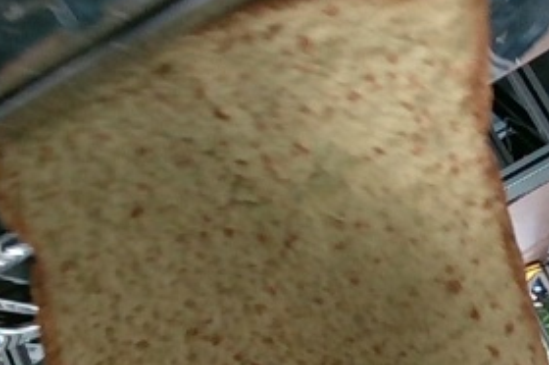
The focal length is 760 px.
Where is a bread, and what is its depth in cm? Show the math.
Pixel: (257, 205)
Endpoints: (45, 345), (511, 245)
Span in the image = √((511 − 45)² + (345 − 245)²) = 477 px
Actual span ≈ 9.7 cm
Distance = focal length × actual span ÷ span in the image = 760 × 9.7 ÷ 477 = 15.5 cm
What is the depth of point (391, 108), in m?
0.15
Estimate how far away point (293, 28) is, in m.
0.15
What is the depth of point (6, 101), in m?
0.14
